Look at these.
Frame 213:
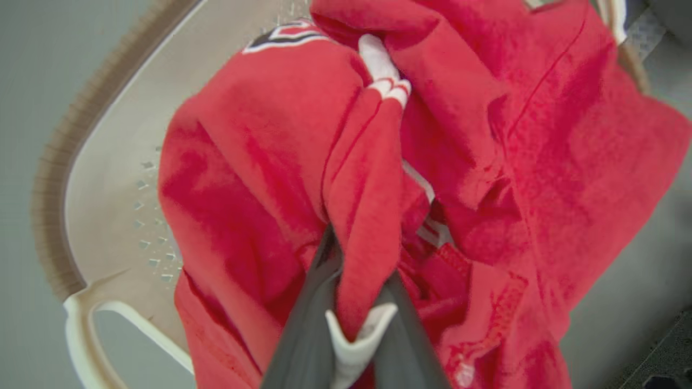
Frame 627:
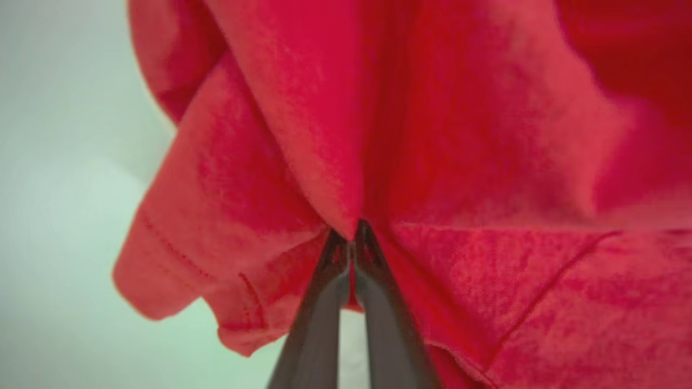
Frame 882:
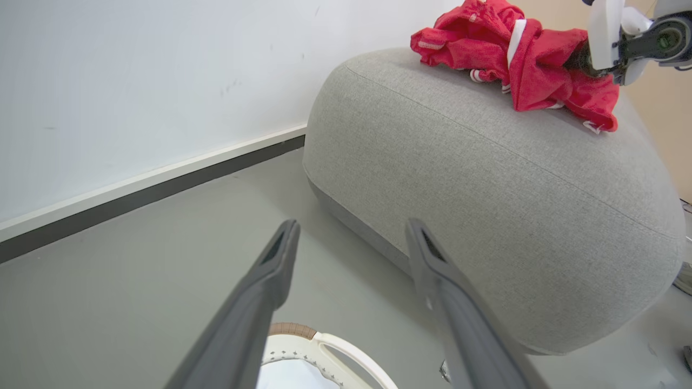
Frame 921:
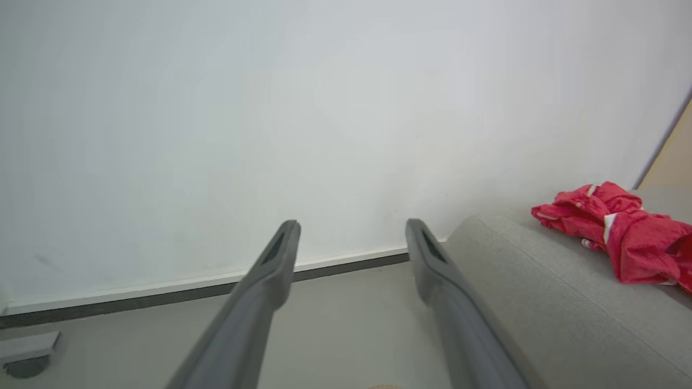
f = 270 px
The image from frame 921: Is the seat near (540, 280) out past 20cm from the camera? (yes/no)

yes

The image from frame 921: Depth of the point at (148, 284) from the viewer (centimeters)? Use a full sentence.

The estimated depth of the point at (148, 284) from the camera is 61.9cm.

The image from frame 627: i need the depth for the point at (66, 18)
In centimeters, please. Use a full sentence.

The point at (66, 18) has a depth from the camera of 8.2cm.

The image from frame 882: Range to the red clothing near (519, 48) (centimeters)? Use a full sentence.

The depth of the red clothing near (519, 48) is 30.9cm.

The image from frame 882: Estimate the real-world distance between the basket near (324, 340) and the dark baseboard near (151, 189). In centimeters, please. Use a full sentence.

The vector from the basket near (324, 340) to the dark baseboard near (151, 189) has a length of 47.4cm.

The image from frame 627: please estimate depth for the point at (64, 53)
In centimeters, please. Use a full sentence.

Relative to the camera, the point at (64, 53) sits at a depth of 8.7cm.

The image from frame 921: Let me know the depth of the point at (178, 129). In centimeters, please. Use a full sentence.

The picture puts the point at (178, 129) at a depth of 49.2cm.

